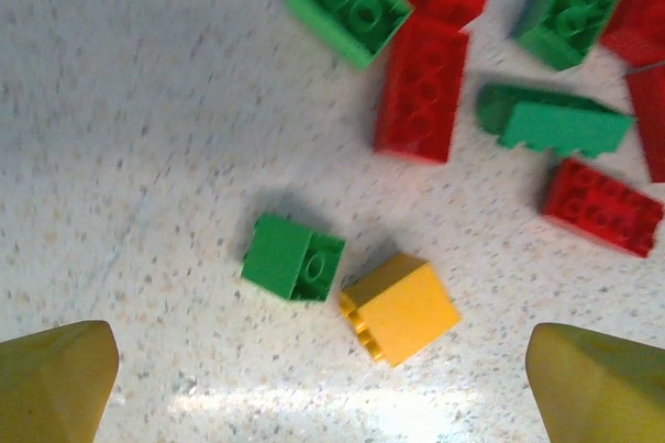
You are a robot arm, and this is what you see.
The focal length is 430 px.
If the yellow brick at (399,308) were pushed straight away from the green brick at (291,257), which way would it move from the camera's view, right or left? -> right
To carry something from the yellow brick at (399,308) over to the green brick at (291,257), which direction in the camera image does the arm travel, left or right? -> left
